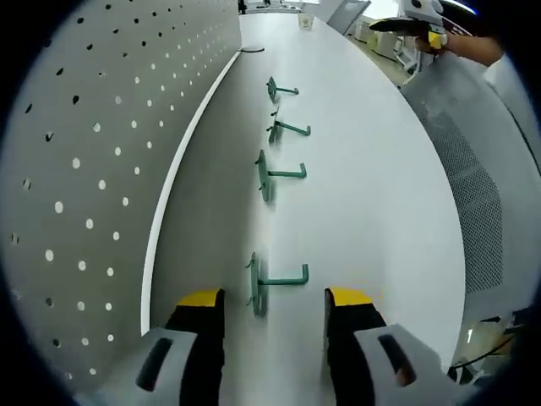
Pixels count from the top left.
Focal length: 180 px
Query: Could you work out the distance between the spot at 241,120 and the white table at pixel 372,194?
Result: roughly 16.5 cm
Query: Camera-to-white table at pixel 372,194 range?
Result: roughly 15.3 cm
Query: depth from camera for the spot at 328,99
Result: roughly 21.1 cm
